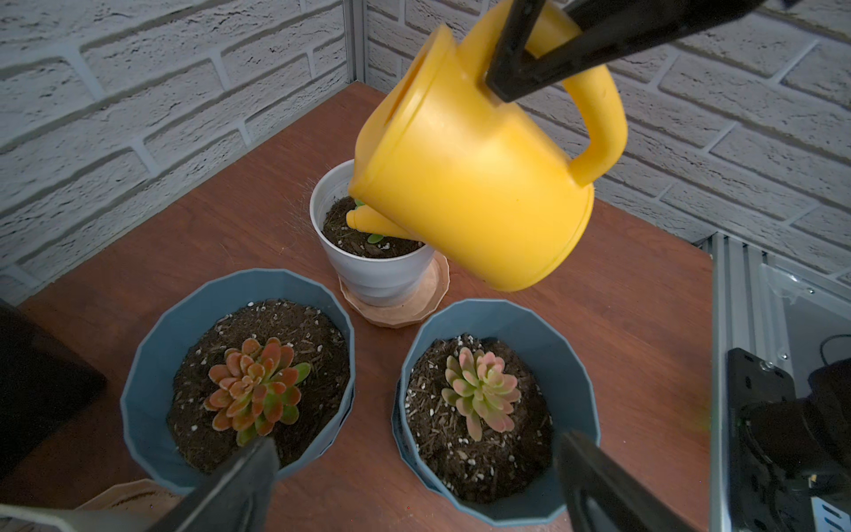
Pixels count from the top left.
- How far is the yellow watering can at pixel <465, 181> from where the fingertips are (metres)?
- 0.106 m
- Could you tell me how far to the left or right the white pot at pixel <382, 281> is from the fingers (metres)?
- 0.035 m to the left
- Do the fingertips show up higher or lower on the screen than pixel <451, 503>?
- Higher
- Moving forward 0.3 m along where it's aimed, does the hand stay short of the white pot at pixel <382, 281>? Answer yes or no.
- No
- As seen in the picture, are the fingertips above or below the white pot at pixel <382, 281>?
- Below
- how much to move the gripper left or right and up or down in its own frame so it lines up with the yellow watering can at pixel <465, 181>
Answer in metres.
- 0.022 m to the right / 0.060 m up
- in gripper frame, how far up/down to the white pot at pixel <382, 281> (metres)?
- 0.046 m down
